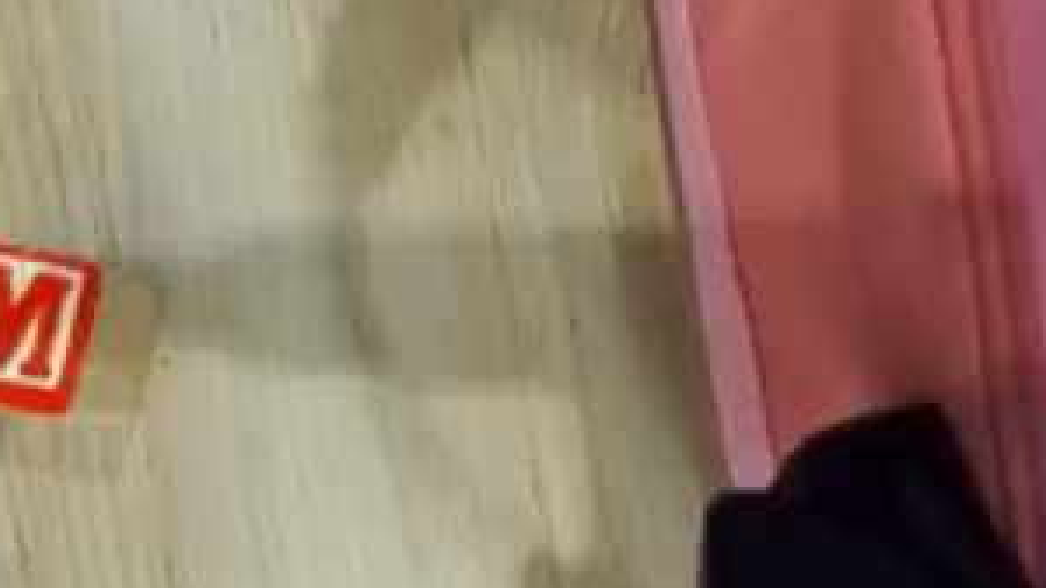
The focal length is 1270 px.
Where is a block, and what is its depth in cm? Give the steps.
Location: (40, 334)
Opposite edges: (24, 411), (58, 257)
Span in pixels = √((58 - 24)² + (411 - 257)²) = 158 px
Actual span ≈ 2.9 cm
Distance = focal length × actual span / span in pixels = 1270 × 2.9 / 158 = 23.3 cm
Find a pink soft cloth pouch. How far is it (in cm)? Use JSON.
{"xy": [879, 57], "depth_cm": 18.8}
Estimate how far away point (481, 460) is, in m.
0.265
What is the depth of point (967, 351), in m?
0.176
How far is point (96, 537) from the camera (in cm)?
26.3
